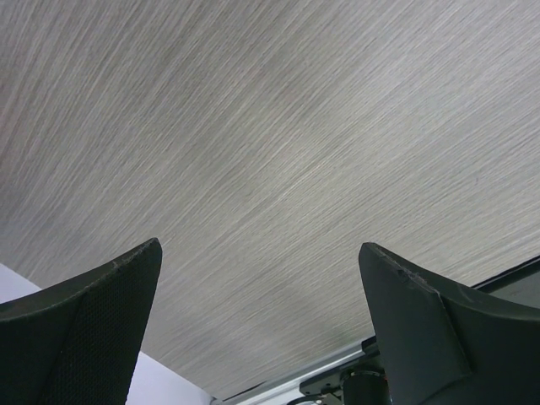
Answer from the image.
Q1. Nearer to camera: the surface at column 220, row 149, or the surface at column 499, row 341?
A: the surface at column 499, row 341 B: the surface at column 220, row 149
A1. A

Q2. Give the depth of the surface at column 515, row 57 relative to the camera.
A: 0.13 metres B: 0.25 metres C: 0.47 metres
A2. B

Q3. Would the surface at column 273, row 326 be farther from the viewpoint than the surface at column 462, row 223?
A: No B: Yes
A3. B

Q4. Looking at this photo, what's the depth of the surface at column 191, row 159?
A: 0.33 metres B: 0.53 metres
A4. A

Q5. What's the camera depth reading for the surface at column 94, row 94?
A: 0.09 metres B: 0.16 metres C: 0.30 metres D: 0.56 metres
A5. C

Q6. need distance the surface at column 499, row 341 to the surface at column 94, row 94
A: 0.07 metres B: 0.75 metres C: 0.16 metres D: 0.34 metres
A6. D

